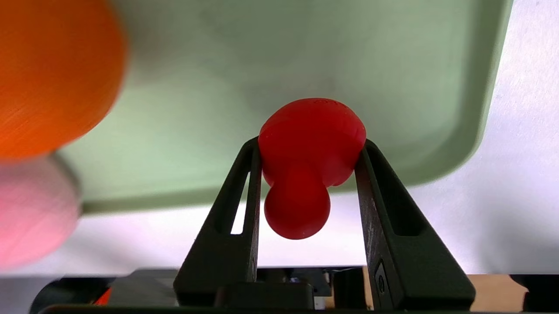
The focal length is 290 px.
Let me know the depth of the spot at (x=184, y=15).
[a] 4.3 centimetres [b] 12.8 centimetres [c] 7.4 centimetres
b
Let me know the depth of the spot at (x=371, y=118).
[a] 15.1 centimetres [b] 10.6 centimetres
a
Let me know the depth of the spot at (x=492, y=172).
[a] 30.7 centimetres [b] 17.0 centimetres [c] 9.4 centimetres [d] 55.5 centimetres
b
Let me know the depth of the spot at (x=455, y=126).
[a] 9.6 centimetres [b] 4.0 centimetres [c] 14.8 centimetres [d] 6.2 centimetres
c
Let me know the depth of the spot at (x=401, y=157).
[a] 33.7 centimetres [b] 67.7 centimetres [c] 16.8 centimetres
c
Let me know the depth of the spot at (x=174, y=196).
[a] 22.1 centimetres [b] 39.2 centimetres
a
